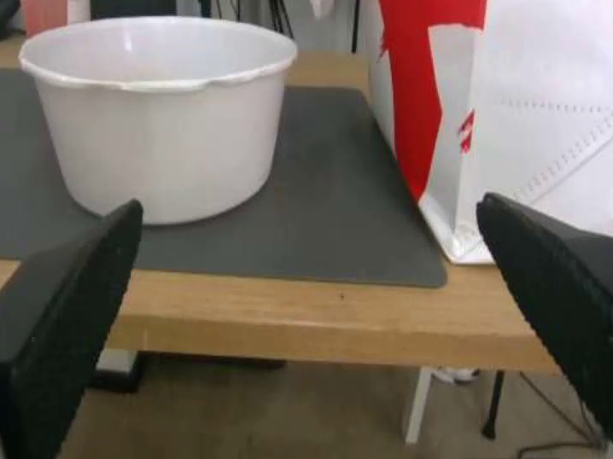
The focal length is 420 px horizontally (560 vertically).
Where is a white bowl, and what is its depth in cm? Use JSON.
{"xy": [161, 105], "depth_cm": 28.1}
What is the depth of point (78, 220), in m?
0.332
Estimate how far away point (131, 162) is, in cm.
30.0
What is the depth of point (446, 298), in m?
0.281
